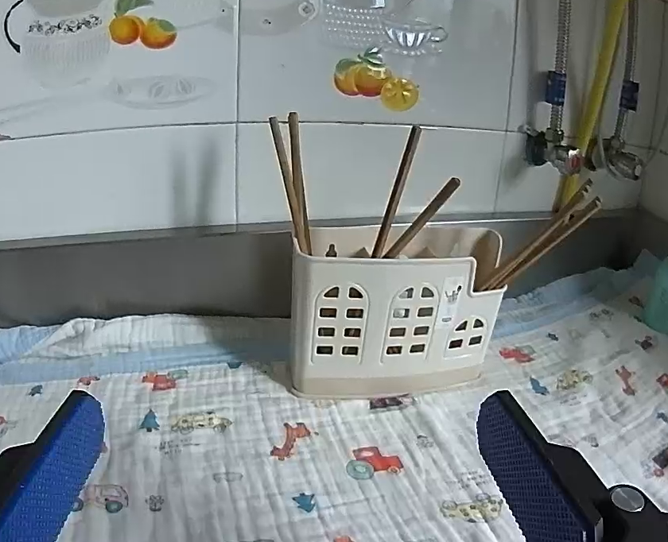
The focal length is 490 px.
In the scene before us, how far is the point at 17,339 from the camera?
425 mm

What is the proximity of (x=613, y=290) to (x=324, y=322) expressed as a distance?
0.51 metres

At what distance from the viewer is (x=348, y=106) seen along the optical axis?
494 mm

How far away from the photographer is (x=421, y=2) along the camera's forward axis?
0.47m

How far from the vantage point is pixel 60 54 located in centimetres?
37.5

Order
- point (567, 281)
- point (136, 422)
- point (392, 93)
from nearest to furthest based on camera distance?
point (136, 422) < point (392, 93) < point (567, 281)

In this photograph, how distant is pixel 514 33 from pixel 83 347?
1.967 feet

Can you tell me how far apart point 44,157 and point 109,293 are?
0.508 ft

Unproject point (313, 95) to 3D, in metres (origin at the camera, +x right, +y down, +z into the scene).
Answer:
(-0.019, -0.178, 0.477)

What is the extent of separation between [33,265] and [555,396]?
0.55 metres

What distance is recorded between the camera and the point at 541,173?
616 mm

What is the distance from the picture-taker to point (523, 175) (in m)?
0.61

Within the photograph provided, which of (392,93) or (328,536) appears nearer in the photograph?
(328,536)

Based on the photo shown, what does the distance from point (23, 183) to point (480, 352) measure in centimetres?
48.3

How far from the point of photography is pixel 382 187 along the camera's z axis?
0.55 m

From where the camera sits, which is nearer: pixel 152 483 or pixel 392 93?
pixel 152 483

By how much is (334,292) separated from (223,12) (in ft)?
0.93

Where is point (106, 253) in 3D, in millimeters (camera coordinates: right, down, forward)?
(-225, -16, 450)

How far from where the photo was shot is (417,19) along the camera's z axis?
0.47 m

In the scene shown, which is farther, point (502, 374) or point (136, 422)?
point (502, 374)

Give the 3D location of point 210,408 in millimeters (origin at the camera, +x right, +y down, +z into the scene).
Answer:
(-107, 122, 409)

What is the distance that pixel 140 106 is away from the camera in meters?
0.42

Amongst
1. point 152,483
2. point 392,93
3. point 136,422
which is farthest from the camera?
point 392,93
